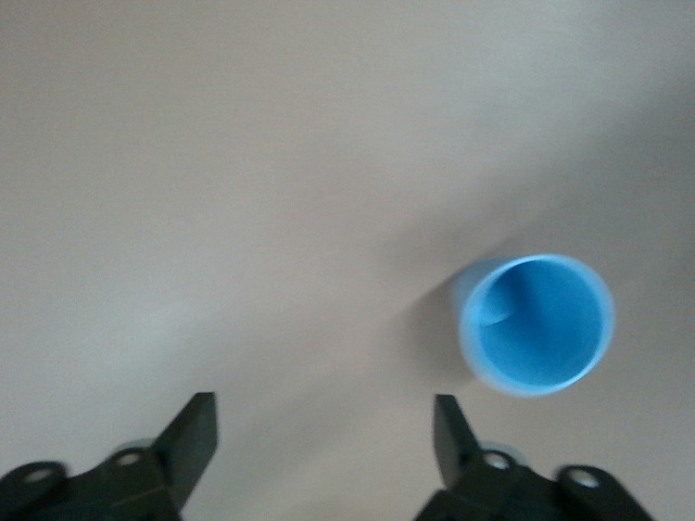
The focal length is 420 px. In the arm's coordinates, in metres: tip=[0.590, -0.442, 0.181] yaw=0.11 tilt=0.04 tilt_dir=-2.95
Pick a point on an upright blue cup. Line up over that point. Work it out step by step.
Upright blue cup: pixel (535, 323)
Where the gripper would land: (348, 318)
Offset right in the picture: about 0.144 m
Offset up in the picture: about 0.000 m
Picture right, in the arm's axes = (cos(yaw), sin(yaw)) = (cos(0.11), sin(0.11)) = (0.994, 0.110)
Picture up, in the arm's axes = (-sin(yaw), cos(yaw)) = (-0.110, 0.994)
Move = offset right * picture right + offset up * picture up = 0.144 * (0.994, 0.110) + 0.000 * (-0.110, 0.994) = (0.143, 0.016) m
Goal = tip + move = (0.590, -0.442) + (0.143, 0.016) = (0.733, -0.426) m
Length of the move = sqrt(0.143^2 + 0.016^2) = 0.144 m
Lined up before the move (within 0.02 m)? 0.144 >= 0.02, so no
